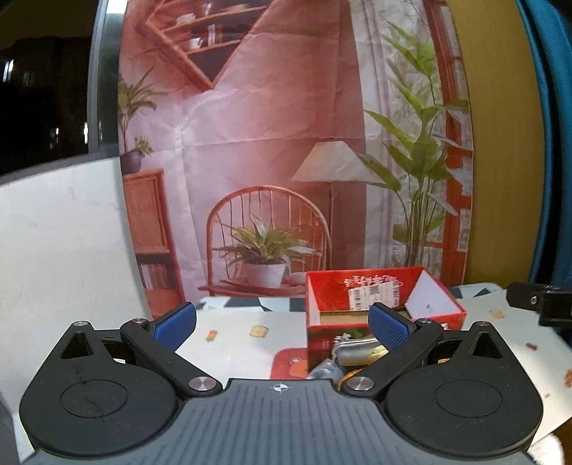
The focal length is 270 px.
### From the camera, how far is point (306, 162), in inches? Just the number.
29.0

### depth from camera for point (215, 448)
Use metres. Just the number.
0.038

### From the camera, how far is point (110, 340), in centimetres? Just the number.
8.1

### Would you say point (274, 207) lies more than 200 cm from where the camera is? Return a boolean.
false

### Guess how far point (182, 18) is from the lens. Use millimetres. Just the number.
635

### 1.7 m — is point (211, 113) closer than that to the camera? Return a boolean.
true

